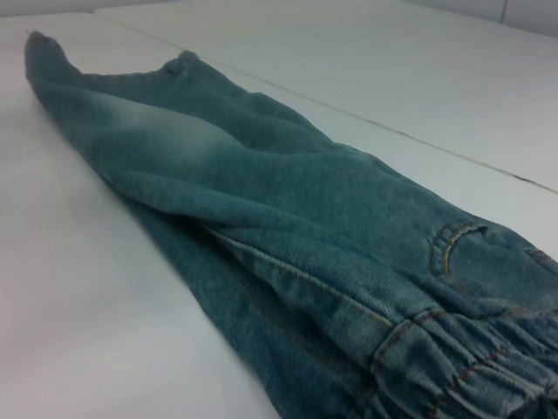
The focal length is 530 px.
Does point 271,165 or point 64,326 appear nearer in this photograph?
point 64,326

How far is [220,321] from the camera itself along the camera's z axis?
0.845ft

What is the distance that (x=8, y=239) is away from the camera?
11.96 inches

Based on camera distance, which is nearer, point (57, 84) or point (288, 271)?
point (288, 271)

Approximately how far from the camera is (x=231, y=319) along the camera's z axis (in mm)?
258

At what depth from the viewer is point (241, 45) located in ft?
2.386

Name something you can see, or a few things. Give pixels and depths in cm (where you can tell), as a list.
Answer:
- shorts (288, 219): 30.2 cm
- hems (44, 52)

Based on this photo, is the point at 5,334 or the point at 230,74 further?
the point at 230,74

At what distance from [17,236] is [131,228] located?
62 millimetres

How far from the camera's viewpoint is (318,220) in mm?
319

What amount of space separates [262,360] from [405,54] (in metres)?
0.613

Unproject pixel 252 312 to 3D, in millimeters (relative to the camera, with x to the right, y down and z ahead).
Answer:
(-16, 50, 261)

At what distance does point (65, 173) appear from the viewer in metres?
0.374

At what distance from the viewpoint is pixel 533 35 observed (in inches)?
36.92

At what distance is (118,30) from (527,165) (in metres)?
0.575

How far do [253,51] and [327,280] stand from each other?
1.700 feet

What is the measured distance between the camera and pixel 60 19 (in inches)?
30.78

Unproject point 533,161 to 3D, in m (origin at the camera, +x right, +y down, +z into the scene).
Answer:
(0.211, -0.042, 0.452)
